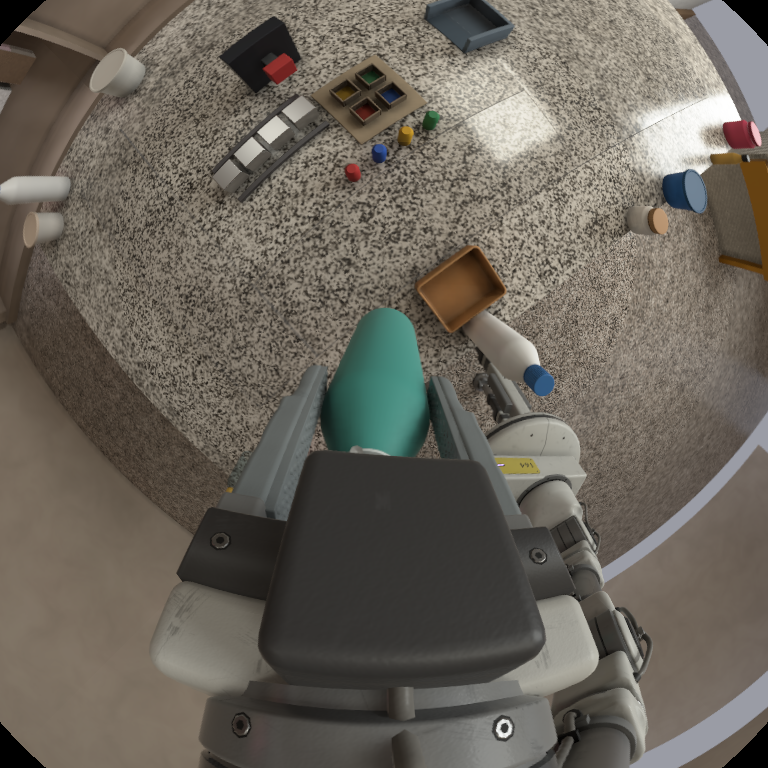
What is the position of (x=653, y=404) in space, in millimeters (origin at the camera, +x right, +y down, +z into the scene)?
(1946, 148, 1626)

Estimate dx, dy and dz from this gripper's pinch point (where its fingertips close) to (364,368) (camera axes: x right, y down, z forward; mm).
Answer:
(-6, -8, -23)

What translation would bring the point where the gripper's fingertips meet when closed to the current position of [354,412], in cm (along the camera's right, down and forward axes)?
(-0.9, 1.1, -4.2)

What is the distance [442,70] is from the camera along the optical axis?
374 millimetres

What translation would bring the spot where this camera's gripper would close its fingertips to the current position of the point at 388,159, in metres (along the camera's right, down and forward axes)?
(0.012, -0.417, 0.299)

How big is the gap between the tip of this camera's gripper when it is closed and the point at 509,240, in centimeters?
52.8

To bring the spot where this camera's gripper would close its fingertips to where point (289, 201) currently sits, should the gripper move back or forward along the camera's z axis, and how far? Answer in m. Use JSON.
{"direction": "forward", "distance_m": 0.330}

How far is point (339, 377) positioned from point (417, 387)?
0.125 ft

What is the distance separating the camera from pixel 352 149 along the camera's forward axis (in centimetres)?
45.8

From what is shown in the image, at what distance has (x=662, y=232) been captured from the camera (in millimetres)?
417

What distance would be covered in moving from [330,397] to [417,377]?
0.047m

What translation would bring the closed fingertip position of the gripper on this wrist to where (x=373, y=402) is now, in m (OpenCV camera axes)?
(-0.001, 0.007, -0.040)

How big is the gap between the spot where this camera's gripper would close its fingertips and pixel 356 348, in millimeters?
27

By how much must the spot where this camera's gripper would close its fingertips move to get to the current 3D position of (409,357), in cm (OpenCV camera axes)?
(1.8, -1.6, 0.7)

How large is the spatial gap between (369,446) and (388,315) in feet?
0.499

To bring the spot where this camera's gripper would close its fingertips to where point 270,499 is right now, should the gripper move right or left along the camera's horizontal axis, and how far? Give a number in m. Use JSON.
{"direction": "left", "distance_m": 0.028}

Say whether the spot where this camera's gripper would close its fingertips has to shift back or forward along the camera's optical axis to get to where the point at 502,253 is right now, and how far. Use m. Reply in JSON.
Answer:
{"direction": "forward", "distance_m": 0.377}

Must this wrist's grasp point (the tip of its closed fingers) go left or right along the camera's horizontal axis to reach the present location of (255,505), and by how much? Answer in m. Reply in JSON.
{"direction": "left", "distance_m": 0.029}

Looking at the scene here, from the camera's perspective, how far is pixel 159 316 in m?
0.584

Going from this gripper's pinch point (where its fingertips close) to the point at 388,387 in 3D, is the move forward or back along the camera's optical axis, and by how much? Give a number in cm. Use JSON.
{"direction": "back", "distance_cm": 3.3}
